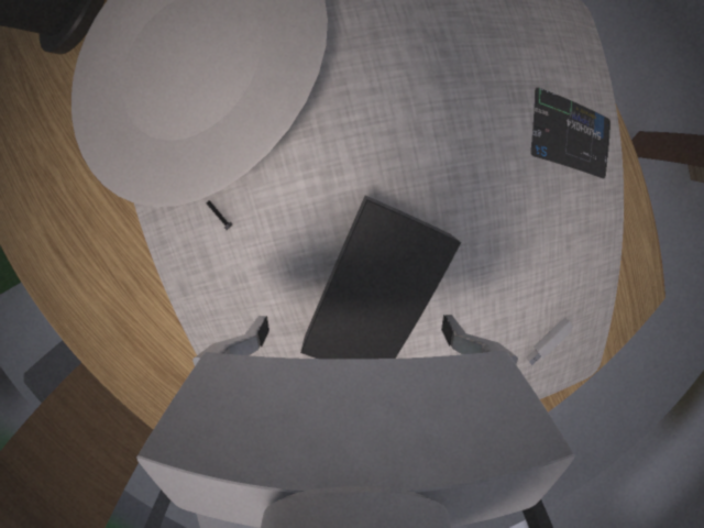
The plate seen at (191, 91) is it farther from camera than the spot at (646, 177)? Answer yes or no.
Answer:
no
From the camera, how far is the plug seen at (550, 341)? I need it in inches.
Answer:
8.6 inches
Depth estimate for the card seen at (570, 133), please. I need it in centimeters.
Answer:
16.8 centimeters
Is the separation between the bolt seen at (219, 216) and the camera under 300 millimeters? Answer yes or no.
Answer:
yes
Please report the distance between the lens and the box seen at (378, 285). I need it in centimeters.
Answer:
18.4 centimeters
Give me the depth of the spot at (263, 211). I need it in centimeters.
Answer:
19.1 centimeters
